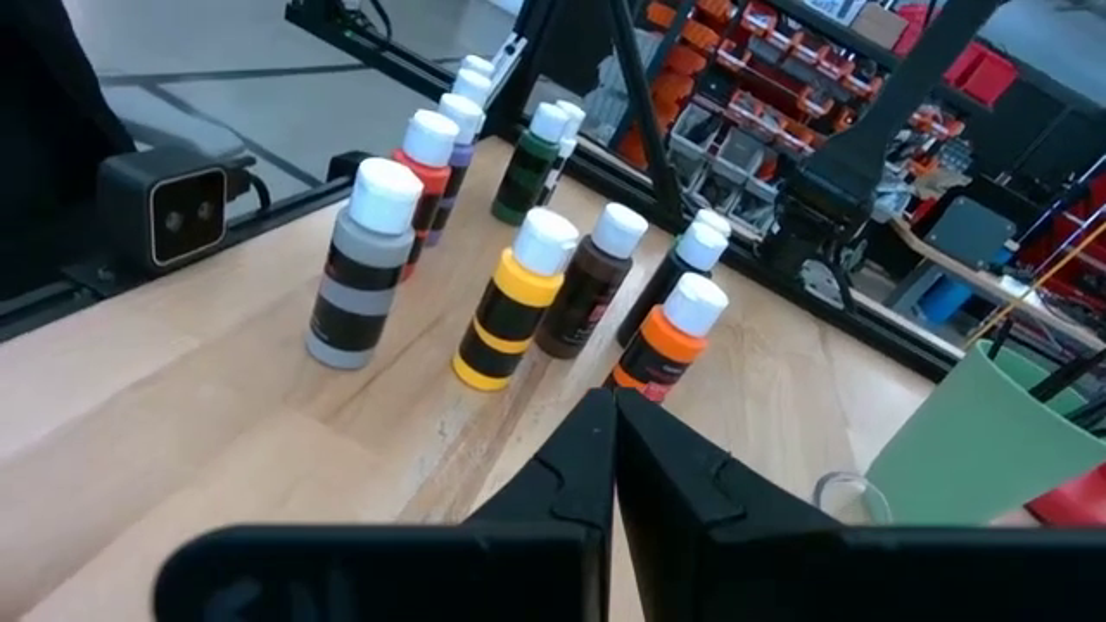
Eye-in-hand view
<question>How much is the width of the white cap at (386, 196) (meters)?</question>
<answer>0.025</answer>
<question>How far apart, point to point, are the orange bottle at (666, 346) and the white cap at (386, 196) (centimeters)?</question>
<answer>15.2</answer>
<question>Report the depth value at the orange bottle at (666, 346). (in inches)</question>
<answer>11.2</answer>
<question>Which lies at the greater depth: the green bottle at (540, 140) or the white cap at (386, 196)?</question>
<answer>green bottle</answer>
